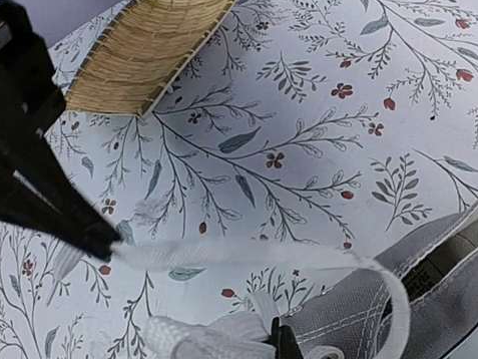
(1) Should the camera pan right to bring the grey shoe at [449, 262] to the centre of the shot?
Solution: yes
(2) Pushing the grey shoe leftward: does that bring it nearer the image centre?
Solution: yes
